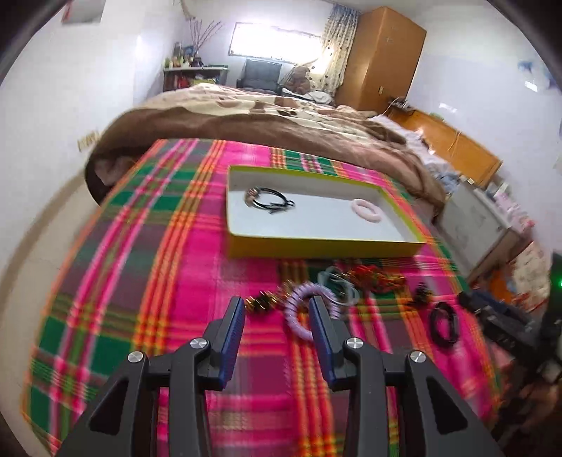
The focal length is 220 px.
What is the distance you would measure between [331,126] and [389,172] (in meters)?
0.424

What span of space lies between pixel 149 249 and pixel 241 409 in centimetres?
17.8

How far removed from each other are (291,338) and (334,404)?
69 millimetres

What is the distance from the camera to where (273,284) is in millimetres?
209

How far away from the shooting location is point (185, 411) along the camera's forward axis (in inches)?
1.72

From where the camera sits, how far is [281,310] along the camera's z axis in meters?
0.190

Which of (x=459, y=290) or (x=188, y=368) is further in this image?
(x=459, y=290)

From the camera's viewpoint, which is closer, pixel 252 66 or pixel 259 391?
pixel 259 391

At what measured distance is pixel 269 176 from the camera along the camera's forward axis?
1.041 ft

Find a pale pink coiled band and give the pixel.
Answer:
(366, 210)

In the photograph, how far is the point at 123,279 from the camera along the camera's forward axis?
169 millimetres

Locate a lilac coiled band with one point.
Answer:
(306,309)

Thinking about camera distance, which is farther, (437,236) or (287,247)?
(437,236)

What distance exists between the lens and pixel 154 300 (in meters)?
0.166

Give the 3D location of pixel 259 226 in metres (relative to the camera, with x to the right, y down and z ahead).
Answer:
(-0.022, -0.023, 0.260)

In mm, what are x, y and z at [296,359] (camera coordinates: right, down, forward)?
(15, 93, 160)

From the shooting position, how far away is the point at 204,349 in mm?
73

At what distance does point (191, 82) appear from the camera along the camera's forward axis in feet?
6.109

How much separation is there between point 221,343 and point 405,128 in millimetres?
2360
